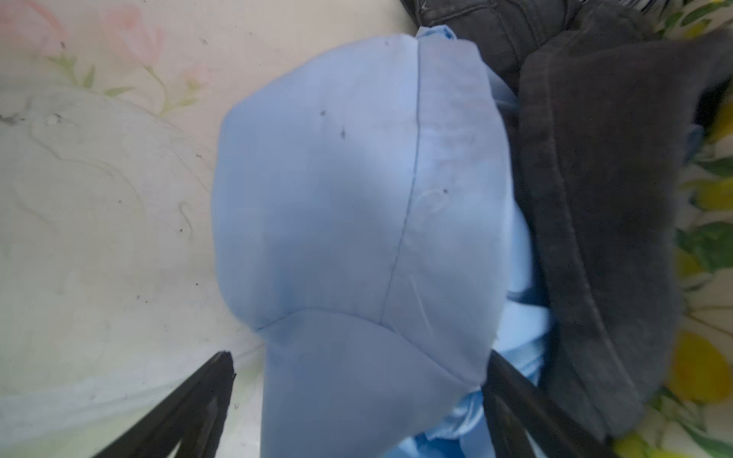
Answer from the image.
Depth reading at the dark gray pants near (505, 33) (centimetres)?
17.4 centimeters.

